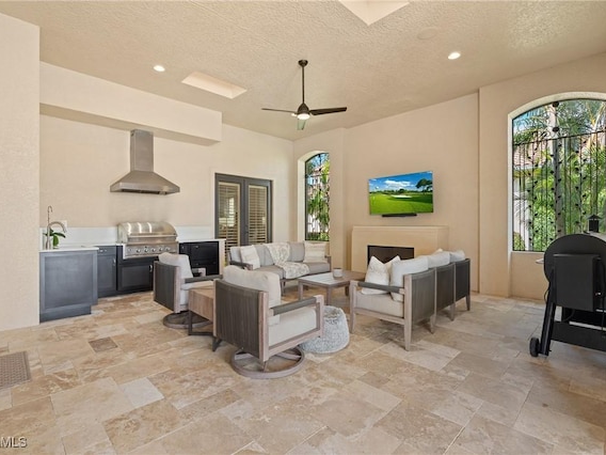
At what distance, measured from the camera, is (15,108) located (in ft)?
11.6

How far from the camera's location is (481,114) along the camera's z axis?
5397mm

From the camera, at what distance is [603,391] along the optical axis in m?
2.37

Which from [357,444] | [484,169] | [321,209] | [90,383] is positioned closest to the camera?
[357,444]

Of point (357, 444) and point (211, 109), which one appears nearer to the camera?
point (357, 444)

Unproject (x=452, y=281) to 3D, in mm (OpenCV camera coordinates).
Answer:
(1814, 654, 3870)

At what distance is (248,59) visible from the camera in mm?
4269

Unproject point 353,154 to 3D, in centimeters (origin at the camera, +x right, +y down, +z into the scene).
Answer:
(118, -171, 740)

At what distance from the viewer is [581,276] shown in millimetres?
2747

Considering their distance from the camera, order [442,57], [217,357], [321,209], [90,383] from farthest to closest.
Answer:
[321,209] > [442,57] > [217,357] > [90,383]

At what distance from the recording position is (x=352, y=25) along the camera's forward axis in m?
3.55

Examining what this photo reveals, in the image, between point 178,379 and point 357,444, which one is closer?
point 357,444

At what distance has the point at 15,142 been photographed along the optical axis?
139 inches

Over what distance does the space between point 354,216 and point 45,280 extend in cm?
574

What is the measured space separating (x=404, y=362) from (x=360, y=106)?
480 centimetres

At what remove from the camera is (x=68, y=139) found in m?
5.10

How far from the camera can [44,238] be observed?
14.3 feet

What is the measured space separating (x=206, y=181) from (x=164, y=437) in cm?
576

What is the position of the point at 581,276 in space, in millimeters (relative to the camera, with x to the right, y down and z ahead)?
(2372, 414, 2747)

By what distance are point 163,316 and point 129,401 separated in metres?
2.02

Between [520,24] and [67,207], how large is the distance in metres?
6.80

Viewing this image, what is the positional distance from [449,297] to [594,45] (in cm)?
372

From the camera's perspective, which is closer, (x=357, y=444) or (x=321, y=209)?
(x=357, y=444)
